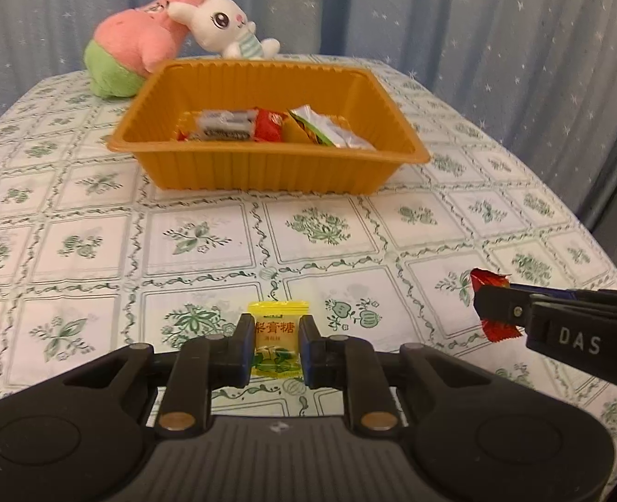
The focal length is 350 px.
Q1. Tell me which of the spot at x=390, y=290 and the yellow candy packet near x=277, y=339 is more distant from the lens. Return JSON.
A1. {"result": "spot at x=390, y=290"}

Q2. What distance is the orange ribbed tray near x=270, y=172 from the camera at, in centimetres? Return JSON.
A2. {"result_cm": 28.7}

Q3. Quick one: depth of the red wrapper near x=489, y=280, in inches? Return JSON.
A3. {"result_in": 7.4}

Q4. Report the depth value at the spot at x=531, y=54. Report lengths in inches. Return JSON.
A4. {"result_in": 26.0}

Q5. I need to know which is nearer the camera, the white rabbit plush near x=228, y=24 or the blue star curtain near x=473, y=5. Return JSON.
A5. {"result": "white rabbit plush"}

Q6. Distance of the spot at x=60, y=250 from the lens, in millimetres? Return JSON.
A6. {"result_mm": 228}

